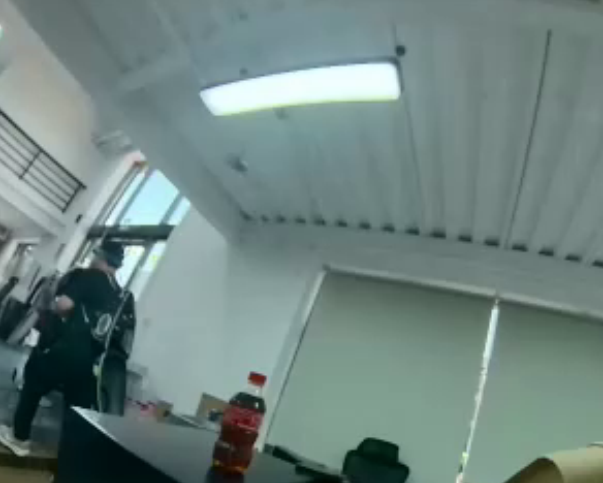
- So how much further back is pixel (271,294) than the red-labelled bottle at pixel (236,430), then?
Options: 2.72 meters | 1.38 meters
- 2.72 meters
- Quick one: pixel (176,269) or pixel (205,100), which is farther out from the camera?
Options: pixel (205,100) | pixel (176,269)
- pixel (176,269)
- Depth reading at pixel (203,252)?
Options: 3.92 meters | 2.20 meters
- 3.92 meters
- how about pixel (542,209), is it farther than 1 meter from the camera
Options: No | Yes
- Yes
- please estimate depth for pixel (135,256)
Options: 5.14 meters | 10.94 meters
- 5.14 meters
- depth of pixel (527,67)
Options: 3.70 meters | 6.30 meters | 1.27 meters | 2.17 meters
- 1.27 meters
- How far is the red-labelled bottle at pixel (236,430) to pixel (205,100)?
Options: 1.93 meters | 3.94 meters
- 1.93 meters
